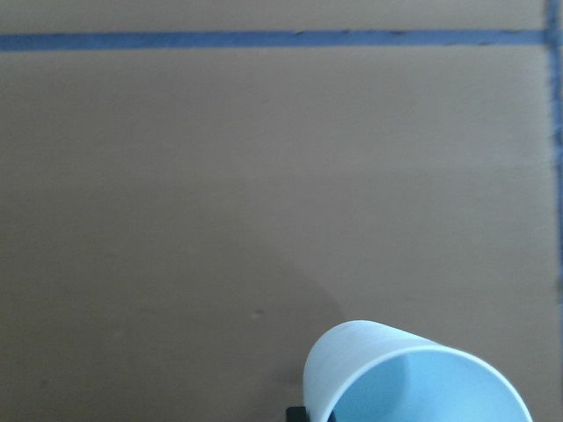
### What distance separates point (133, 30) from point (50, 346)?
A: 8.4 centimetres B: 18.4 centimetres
B

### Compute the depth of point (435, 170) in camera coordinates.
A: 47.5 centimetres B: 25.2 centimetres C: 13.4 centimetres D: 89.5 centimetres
B

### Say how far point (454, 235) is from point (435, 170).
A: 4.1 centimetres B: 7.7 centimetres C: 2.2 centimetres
A

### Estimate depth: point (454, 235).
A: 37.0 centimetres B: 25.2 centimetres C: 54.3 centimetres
B

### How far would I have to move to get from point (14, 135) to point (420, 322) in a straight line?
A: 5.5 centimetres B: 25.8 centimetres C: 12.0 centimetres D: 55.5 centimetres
B

